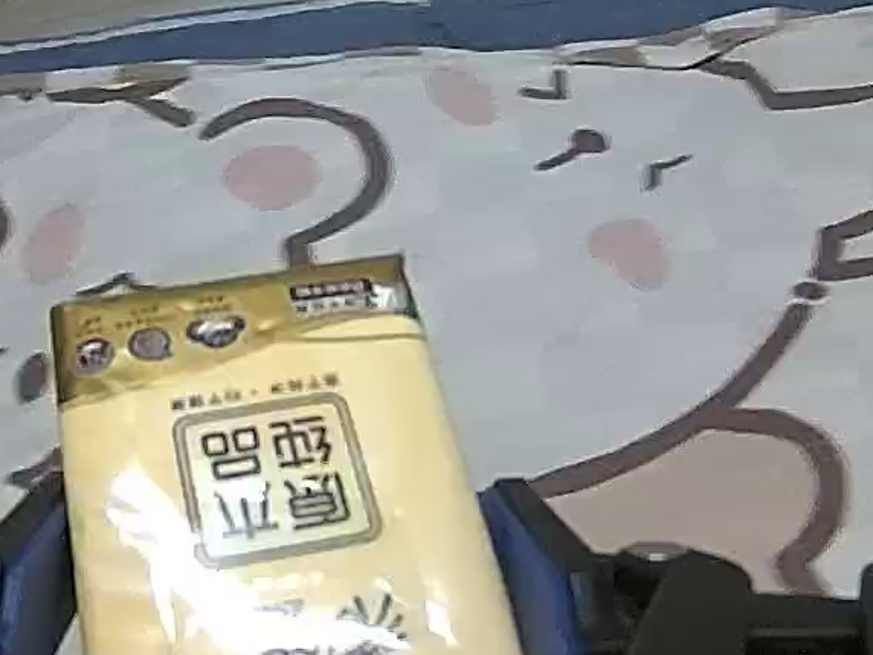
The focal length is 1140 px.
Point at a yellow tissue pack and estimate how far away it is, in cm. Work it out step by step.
Pixel: (292, 596)
Endpoints: (74, 552), (473, 497)
Apparent size = √((473 − 74)² + (552 − 497)²) = 403 px
Actual size ≈ 4.4 cm
Depth = focal length × actual size / apparent size = 1140 × 4.4 / 403 = 12.4 cm
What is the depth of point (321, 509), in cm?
12.0
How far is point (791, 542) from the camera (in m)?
0.336
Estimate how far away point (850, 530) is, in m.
0.333
